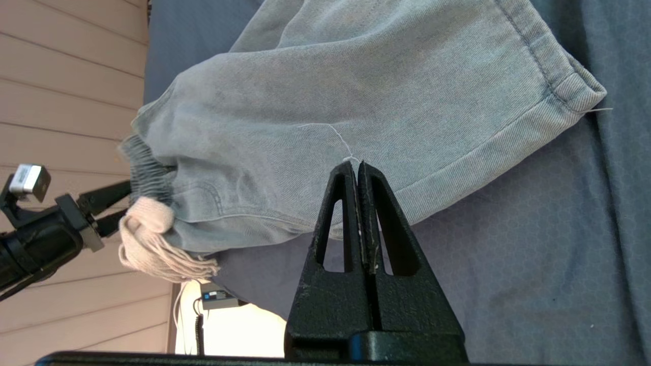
(1) How far is the shorts @ (356, 96) from where the picture was taken (centimetres)? Tell me briefly.
Solution: Roughly 28.9 centimeters from the viewpoint.
(2) How far is the surface at (59, 234) from where the picture was taken (centimetres)? Tell me briefly.
Solution: Roughly 40.0 centimeters from the viewpoint.
(3) How far is the surface at (462, 116) from where the picture was taken (centimetres)? Tell me briefly.
Solution: Roughly 24.6 centimeters from the viewpoint.
(4) How far is the surface at (47, 289) from where the picture was taken (centimetres)? Tell me briefly.
Solution: Roughly 105.2 centimeters from the viewpoint.
(5) How far is the surface at (126, 41) from where the picture was taken (centimetres)? Tell me briefly.
Solution: Roughly 111.0 centimeters from the viewpoint.
(6) How far is the surface at (127, 316) from where the picture was taken (centimetres)? Tell me briefly.
Solution: Roughly 133.4 centimeters from the viewpoint.
(7) How much farther from the viewer is the surface at (90, 62) than the surface at (373, 85) (centimetres)? Tell me briefly.
Solution: About 75.1 centimeters.
